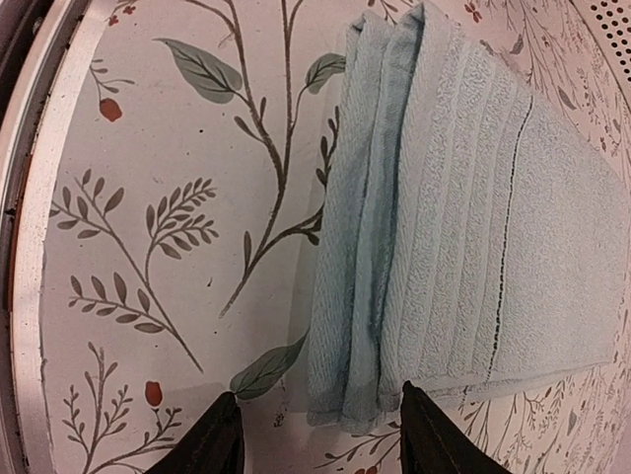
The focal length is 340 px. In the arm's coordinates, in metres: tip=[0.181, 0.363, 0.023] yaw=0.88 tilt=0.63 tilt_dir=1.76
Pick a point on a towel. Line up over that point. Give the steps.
Towel: at (474, 241)
Spot straight below the gripper: (305, 391)
Gap right in the image ≈ 0.081 m
Gap up in the image ≈ 0.048 m
Image right, in the arm's axes = (cos(yaw), sin(yaw)) = (cos(0.88), sin(0.88)) = (0.637, 0.771)
Image up, in the arm's axes = (-sin(yaw), cos(yaw)) = (-0.771, 0.637)
Move = gap right * image right + gap up * image up = 0.081 * (0.637, 0.771) + 0.048 * (-0.771, 0.637) = (0.015, 0.093) m
Target = tip + move = (0.181, 0.363) + (0.015, 0.093) = (0.196, 0.456) m
Length of the move = sqrt(0.015^2 + 0.093^2) = 0.094 m
Already lined up (within 0.02 m)? 0.094 >= 0.02, so no
